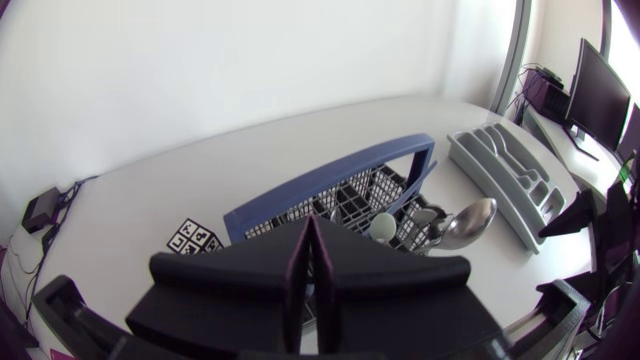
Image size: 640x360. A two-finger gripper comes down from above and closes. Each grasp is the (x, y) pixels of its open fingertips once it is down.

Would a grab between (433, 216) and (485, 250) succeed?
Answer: No

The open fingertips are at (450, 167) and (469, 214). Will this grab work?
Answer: No

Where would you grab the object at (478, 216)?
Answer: [[459, 199], [475, 260]]

